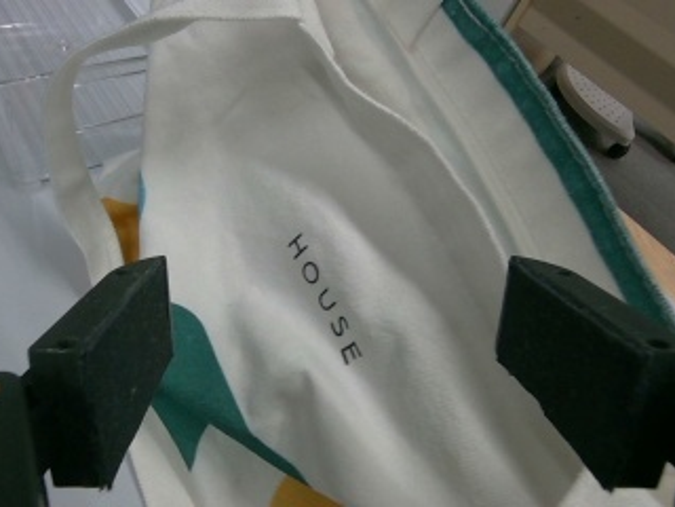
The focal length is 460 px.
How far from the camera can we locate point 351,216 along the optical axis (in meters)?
0.173

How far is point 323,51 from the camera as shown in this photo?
6.74 inches

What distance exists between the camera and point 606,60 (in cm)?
128.8

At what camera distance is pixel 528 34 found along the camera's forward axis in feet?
4.958

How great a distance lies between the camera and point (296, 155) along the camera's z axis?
18.7 centimetres

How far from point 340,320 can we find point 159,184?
107 millimetres

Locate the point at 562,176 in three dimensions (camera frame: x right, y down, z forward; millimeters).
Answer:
(66, -23, 141)

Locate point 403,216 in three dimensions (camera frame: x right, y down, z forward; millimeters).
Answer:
(23, -13, 164)

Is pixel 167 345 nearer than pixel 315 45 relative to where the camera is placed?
Yes

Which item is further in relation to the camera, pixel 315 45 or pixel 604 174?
pixel 604 174

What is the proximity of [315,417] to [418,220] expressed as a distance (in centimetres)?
7.6

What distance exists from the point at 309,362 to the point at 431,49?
0.385 feet

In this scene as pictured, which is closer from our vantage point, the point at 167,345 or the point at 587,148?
the point at 167,345

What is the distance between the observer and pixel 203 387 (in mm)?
172

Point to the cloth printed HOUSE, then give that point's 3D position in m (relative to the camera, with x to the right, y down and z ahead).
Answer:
(325, 294), at (-0.005, 0.015, 0.171)

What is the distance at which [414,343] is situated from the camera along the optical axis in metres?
0.155

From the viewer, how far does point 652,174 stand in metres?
1.793

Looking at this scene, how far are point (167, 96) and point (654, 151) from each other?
217.6 cm
